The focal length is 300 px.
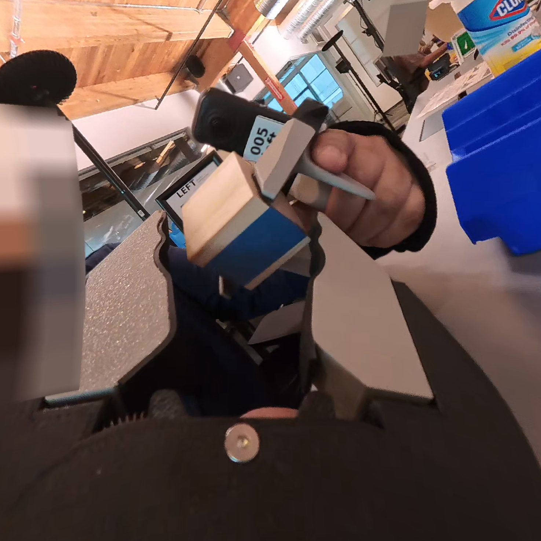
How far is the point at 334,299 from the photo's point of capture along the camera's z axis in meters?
0.087

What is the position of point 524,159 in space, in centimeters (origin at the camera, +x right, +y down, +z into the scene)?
(17.2, -7.8, 21.4)

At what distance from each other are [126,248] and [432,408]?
95 mm

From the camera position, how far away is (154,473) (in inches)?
1.89

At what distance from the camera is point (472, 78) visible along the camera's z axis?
0.934 meters

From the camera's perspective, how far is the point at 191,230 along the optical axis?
0.127 meters

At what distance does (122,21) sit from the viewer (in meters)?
2.862

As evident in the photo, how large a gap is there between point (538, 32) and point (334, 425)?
31.96 inches

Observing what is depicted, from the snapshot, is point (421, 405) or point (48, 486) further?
point (421, 405)

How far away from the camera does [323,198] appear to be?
20.1 cm

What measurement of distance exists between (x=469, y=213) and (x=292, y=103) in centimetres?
516.4

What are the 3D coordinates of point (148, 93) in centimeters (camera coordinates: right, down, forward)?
(-194.2, -281.3, 421.3)

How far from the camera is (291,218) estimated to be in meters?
0.123

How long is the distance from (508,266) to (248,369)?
0.319m

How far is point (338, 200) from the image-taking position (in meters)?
0.195

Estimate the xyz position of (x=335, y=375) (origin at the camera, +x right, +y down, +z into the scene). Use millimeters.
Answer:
(14, 23, 72)

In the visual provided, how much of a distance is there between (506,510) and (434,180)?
537mm

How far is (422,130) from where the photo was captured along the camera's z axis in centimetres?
83.1

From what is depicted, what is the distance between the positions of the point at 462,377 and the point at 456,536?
0.032m
